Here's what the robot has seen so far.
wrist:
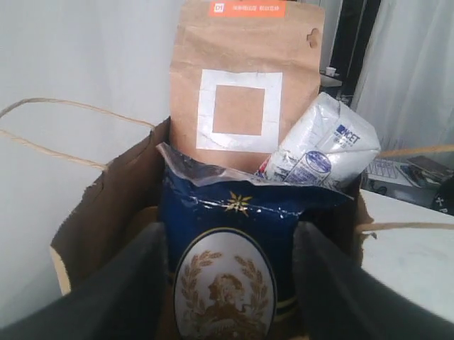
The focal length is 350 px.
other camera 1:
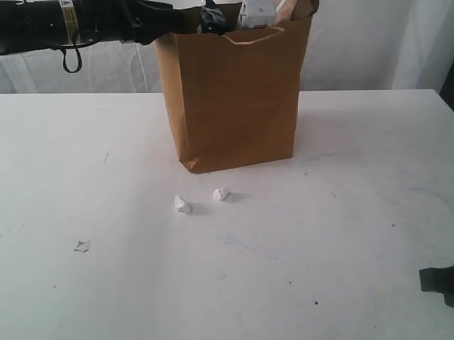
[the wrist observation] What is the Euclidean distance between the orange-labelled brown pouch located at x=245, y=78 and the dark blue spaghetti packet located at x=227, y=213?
15 centimeters

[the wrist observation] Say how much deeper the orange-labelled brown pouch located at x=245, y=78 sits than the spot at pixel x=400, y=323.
22 centimeters

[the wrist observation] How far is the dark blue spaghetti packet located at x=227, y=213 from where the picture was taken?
17 centimeters

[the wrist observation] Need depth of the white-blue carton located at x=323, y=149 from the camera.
20 centimeters

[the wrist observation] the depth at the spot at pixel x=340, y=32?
265 centimeters

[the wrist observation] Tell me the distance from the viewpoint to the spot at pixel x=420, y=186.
161 centimeters

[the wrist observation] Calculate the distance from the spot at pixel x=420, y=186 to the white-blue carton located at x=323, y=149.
165 centimeters

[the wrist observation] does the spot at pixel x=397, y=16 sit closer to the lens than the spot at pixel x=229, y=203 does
Nope

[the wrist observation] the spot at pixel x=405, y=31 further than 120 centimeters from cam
Yep

